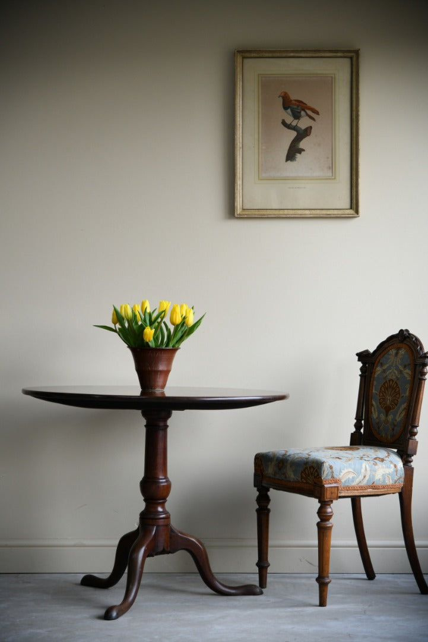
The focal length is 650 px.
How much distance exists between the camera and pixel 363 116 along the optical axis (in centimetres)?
298

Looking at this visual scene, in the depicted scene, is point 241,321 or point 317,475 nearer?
point 317,475

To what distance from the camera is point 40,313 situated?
2924 millimetres

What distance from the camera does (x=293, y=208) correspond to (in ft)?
9.67

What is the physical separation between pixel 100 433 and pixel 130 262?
0.78 meters

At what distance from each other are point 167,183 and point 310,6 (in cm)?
106

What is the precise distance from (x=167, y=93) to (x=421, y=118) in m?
1.18

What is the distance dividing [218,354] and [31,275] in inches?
36.3

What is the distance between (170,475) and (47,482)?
54 centimetres

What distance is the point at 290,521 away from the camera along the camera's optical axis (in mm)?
2871

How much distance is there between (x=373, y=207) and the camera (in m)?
2.97

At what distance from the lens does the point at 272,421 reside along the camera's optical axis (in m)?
2.91

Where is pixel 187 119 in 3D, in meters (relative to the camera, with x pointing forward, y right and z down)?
(2.97, -0.12, -0.93)

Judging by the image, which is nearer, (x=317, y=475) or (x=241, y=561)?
(x=317, y=475)

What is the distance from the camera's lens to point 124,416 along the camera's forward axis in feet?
9.53

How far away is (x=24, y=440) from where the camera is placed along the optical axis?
2.88 meters

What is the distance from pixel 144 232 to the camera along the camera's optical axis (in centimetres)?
295

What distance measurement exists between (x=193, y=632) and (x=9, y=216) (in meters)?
1.92

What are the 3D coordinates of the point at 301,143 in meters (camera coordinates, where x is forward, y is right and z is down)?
(2.97, 0.40, -0.81)

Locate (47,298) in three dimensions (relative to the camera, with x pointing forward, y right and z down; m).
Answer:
(2.93, -0.75, -0.10)

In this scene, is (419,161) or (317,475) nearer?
(317,475)
